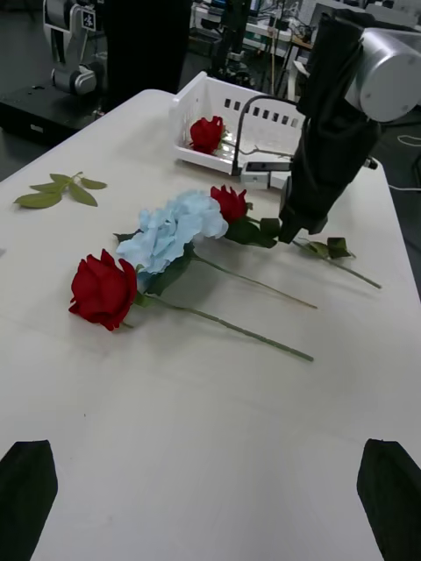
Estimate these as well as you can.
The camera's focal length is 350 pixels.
Measure how far the hydrangea near (173, 230) and the gripped rose near (229, 203) are from each other. -> 0.12 m
From the camera's point of view, is the hydrangea near (173, 230) or the gripped rose near (229, 203) farther away? -> The gripped rose, by depth.
Along the viewing direction, how far away is point (293, 443)? -> Point (293, 443) sits about 0.36 m away.
